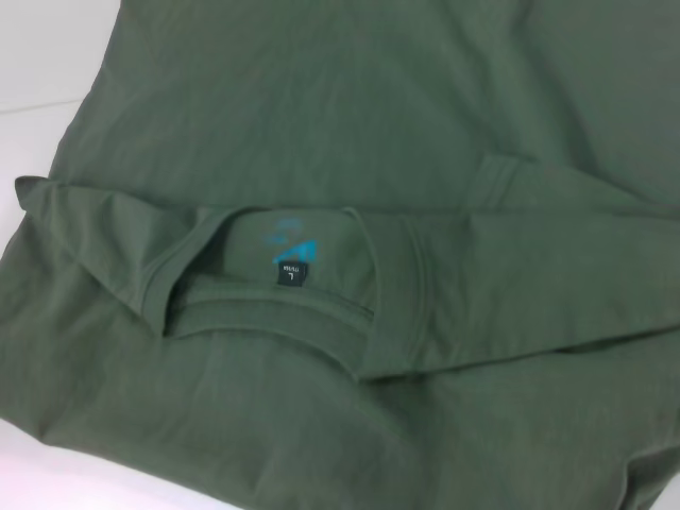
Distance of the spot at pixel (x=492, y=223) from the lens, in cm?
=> 31.7 centimetres
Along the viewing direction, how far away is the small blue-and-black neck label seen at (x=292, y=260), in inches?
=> 14.5 inches
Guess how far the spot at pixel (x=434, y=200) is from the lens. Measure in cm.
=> 34.2 centimetres
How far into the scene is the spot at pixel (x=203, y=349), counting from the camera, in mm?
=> 373 millimetres
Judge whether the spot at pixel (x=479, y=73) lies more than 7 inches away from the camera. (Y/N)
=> Y
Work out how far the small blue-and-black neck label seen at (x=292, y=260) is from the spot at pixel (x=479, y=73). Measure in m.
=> 0.151 metres
